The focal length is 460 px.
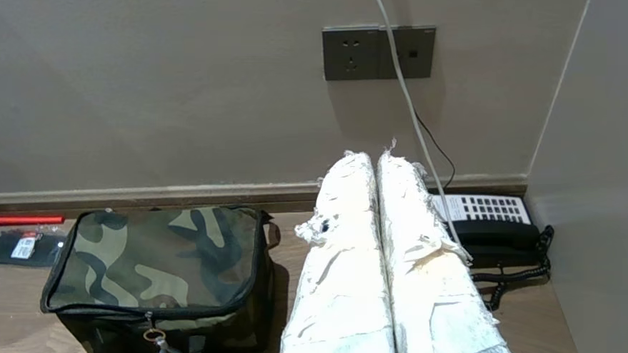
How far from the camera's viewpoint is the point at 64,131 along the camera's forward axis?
34.77 inches

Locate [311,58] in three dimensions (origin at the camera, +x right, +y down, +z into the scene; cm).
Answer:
(-0.3, -19.1, 76.4)

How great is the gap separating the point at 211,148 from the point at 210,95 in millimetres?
126

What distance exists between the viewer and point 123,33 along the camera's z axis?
0.74m

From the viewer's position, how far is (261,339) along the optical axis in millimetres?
756

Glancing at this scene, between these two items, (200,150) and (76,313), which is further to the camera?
(200,150)

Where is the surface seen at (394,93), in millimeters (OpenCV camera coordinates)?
(139, -144, 804)

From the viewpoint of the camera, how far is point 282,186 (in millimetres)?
968

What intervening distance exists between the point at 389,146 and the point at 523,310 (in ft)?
1.25

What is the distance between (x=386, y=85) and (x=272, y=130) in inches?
8.81

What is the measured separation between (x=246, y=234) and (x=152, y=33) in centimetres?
34.9

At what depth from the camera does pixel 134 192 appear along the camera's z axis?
99.2 cm

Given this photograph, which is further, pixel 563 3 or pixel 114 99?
pixel 114 99

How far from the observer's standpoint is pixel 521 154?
0.90 meters

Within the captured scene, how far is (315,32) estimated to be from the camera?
28.79 inches

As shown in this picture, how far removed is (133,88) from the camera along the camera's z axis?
81.2 cm

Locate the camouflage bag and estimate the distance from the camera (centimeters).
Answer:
(160, 260), 72.1 centimeters
